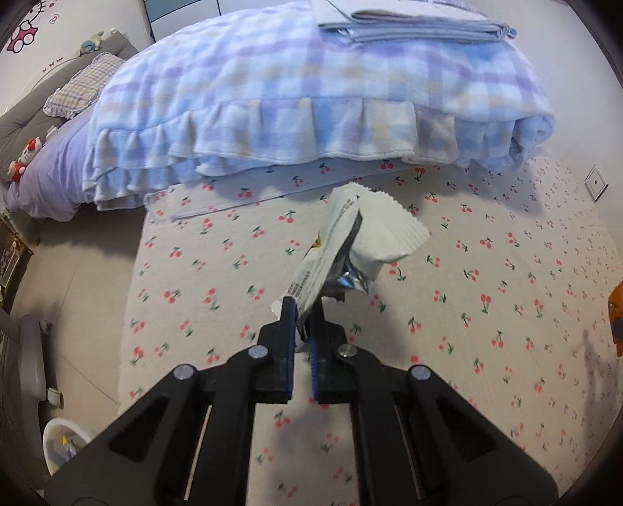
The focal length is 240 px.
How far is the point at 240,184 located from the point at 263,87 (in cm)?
10.4

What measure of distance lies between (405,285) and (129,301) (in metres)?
0.252

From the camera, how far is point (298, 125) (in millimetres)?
189

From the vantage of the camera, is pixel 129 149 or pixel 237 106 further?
pixel 129 149

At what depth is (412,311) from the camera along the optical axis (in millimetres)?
164

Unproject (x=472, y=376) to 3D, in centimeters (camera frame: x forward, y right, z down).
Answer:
(12.7, 13.0, 10.0)

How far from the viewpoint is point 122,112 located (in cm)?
21.0

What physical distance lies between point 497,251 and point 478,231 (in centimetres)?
3.1

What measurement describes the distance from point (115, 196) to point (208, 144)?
0.720 feet

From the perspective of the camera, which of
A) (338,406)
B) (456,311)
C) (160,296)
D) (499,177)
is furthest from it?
(499,177)

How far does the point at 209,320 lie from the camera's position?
173 mm

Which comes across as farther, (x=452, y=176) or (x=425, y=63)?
(x=452, y=176)

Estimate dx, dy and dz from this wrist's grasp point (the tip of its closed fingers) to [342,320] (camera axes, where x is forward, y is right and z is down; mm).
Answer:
(36, 29, 20)

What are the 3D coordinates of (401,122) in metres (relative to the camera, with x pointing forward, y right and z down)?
(0.167, 0.082, -0.102)

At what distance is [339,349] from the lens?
77mm

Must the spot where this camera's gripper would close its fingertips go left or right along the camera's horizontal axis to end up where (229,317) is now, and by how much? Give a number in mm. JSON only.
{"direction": "left", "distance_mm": 56}

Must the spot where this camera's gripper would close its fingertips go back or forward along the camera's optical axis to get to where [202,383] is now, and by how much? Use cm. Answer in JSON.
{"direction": "back", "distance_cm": 6.7}

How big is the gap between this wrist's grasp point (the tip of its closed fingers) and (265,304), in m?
0.056

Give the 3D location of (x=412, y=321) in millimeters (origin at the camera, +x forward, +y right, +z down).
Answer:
(160, 83, 57)

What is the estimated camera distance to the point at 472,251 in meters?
0.186

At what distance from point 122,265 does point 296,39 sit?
0.753m

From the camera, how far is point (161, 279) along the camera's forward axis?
0.645ft

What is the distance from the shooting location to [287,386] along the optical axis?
0.213 feet

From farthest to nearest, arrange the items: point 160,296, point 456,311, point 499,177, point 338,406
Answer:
1. point 499,177
2. point 160,296
3. point 456,311
4. point 338,406

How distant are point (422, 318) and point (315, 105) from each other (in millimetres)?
194

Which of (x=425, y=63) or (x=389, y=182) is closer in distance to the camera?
(x=425, y=63)

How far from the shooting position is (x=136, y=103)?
0.690 ft
